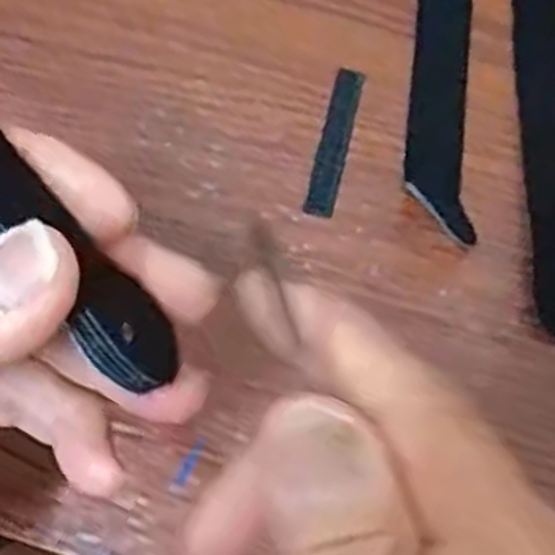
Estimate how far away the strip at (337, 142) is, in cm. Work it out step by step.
Edge pixels: (352, 70), (315, 216)
Real span: about 5.1 cm
Span in the image = sqrt((352 - 315)^2 + (216 - 70)^2) = 151 px
Focal length: about 930 px
Distance = focal length * real span / span in the image = 930 * 5.1 / 151 = 31.4 cm
